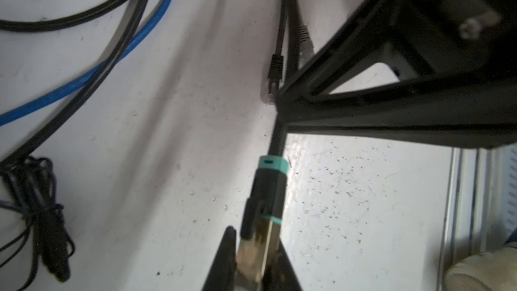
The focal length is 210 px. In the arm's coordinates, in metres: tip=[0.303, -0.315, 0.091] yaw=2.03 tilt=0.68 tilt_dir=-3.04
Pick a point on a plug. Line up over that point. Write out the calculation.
Plug: pixel (255, 258)
Going straight down, the gripper lands at: (220, 200)
Error right in the image ≈ -0.005 m, after correcting for the viewing angle (in raw pixels, the point is right of the landing spot)
Error up in the image ≈ 0.003 m
Image right, in the arm's axes = (cos(yaw), sin(yaw)) = (cos(2.03), sin(2.03)) = (-0.443, 0.896)
Image up, in the arm's axes = (-sin(yaw), cos(yaw)) = (-0.896, -0.443)
Move = error right × image right + error up × image up = -0.005 × (-0.443, 0.896) + 0.003 × (-0.896, -0.443) = (0.000, -0.006) m
Target = tip + move = (0.303, -0.315) + (0.000, -0.006) = (0.303, -0.321) m
Distance to move = √(0.000² + (-0.006)²) = 0.006 m
Lined up before moving (within 0.02 m)? 0.006 < 0.02, so yes
